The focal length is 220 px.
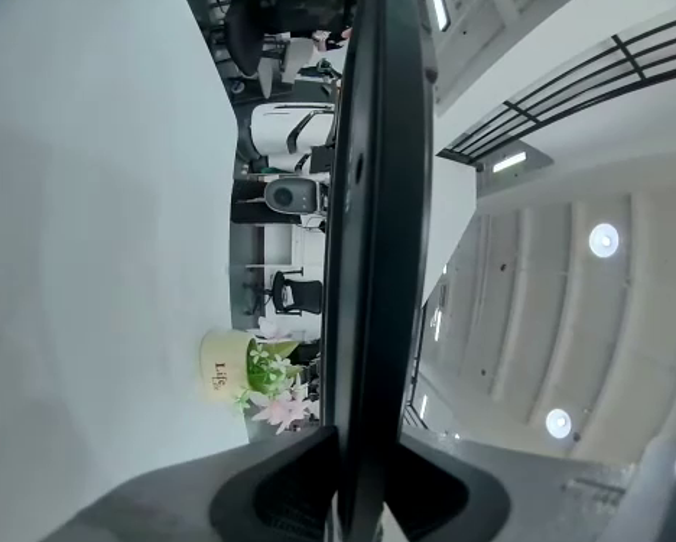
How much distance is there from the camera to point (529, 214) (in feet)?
13.946

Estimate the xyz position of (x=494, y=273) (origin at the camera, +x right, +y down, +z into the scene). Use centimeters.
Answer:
(423.8, -7.0, 516.4)

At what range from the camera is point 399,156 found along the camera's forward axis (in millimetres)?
72

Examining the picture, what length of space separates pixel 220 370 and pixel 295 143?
2217 mm

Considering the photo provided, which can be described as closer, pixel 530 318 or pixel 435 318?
pixel 530 318

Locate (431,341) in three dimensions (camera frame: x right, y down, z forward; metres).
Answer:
(3.288, 2.413, 6.949)

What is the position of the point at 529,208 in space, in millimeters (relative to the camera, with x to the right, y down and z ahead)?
(4539, -1715, 4240)

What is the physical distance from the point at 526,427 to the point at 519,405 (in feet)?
1.841

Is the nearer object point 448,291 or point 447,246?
point 447,246

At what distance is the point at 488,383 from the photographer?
459.7 cm

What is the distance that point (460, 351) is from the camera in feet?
19.324

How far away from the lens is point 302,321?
3151 millimetres

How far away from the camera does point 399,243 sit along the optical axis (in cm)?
6.9

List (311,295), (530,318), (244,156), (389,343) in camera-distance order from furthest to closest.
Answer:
(530,318)
(311,295)
(244,156)
(389,343)

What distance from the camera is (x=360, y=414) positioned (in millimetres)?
65

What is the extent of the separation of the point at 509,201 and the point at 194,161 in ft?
19.620

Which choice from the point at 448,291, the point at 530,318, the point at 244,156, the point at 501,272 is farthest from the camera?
the point at 448,291

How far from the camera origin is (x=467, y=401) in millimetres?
4849

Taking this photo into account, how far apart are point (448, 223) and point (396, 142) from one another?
3.741 m

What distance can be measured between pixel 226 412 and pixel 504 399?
6445mm

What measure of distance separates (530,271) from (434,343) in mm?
4002

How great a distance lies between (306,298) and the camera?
9.723 feet

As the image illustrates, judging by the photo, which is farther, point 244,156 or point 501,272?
point 501,272
